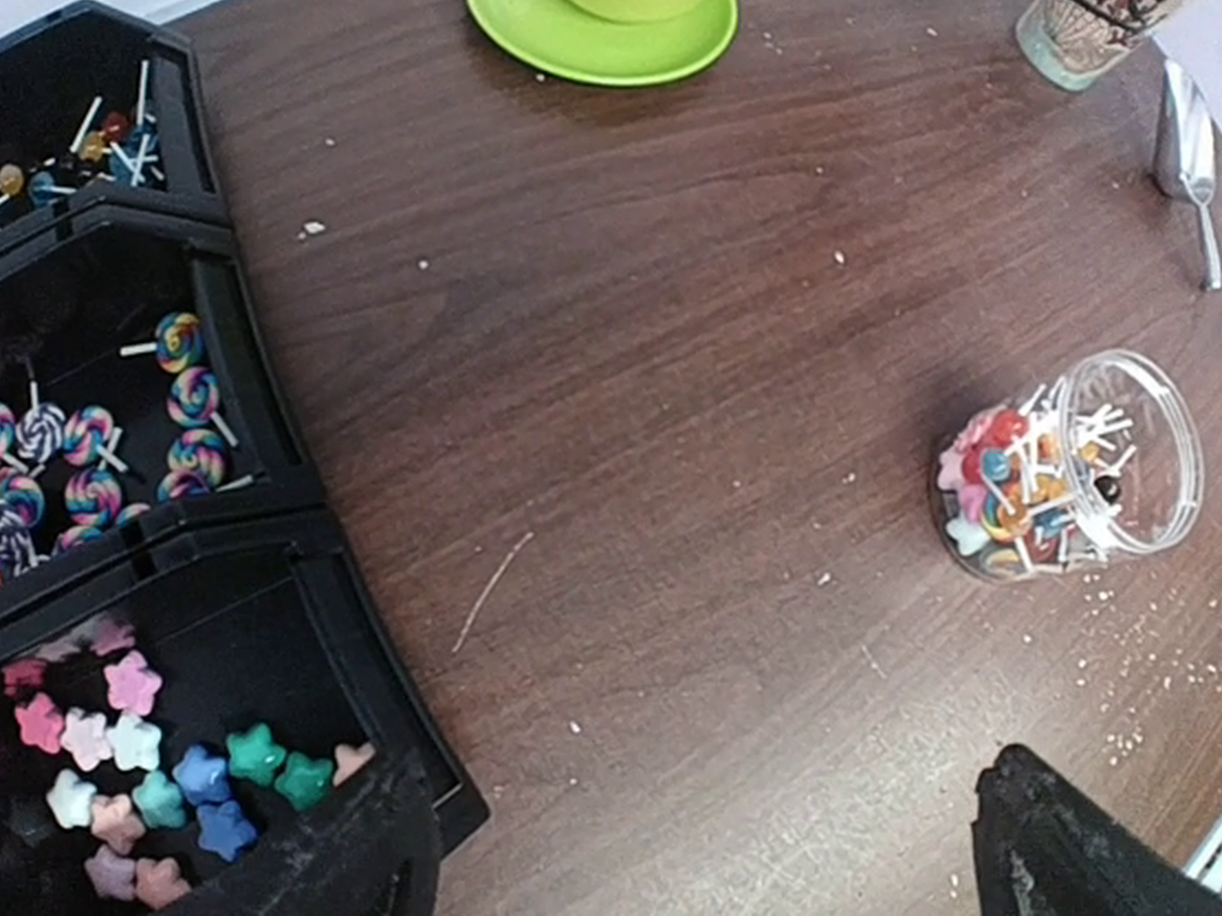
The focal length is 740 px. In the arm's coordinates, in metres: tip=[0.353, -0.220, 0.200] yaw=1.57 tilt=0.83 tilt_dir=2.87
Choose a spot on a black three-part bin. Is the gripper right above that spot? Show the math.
Black three-part bin: pixel (227, 580)
Going straight down, the gripper lands at: (571, 720)
Gap right in the picture ≈ -0.124 m
Gap up in the picture ≈ 0.037 m
Picture right, in the arm's axes = (cos(yaw), sin(yaw)) = (cos(1.57), sin(1.57)) = (0.001, 1.000)
Picture up, in the arm's axes = (-sin(yaw), cos(yaw)) = (-1.000, 0.001)
Move = gap right × picture right + gap up × picture up = -0.124 × (0.001, 1.000) + 0.037 × (-1.000, 0.001) = (-0.037, -0.124) m
New position = tip + move = (0.353, -0.220) + (-0.037, -0.124) = (0.316, -0.344) m
Distance to move = √((-0.037)² + (-0.124)²) = 0.129 m
Lined up (within 0.02 m)? 0.129 ≥ 0.02, so no
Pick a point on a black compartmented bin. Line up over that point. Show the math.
Black compartmented bin: pixel (256, 628)
Going straight down, the gripper lands at: (571, 720)
Gap right in the picture ≈ -0.123 m
Gap up in the picture ≈ 0.024 m
Picture right, in the arm's axes = (cos(yaw), sin(yaw)) = (cos(1.57), sin(1.57)) = (0.001, 1.000)
Picture up, in the arm's axes = (-sin(yaw), cos(yaw)) = (-1.000, 0.001)
Move = gap right × picture right + gap up × picture up = -0.123 × (0.001, 1.000) + 0.024 × (-1.000, 0.001) = (-0.024, -0.123) m
New position = tip + move = (0.353, -0.220) + (-0.024, -0.123) = (0.329, -0.343) m
Distance to move = √((-0.024)² + (-0.123)²) = 0.125 m
Lined up before the move (within 0.02 m)? 0.125 ≥ 0.02, so no
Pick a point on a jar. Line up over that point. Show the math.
Jar: pixel (1068, 476)
Going straight down, the gripper lands at: (571, 720)
Gap right in the picture ≈ 0.167 m
Gap up in the picture ≈ 0.084 m
Picture right, in the arm's axes = (cos(yaw), sin(yaw)) = (cos(1.57), sin(1.57)) = (0.001, 1.000)
Picture up, in the arm's axes = (-sin(yaw), cos(yaw)) = (-1.000, 0.001)
Move = gap right × picture right + gap up × picture up = 0.167 × (0.001, 1.000) + 0.084 × (-1.000, 0.001) = (-0.084, 0.167) m
New position = tip + move = (0.353, -0.220) + (-0.084, 0.167) = (0.269, -0.053) m
Distance to move = √((-0.084)² + 0.167²) = 0.187 m
Lined up before the move (within 0.02 m)? 0.187 ≥ 0.02, so no
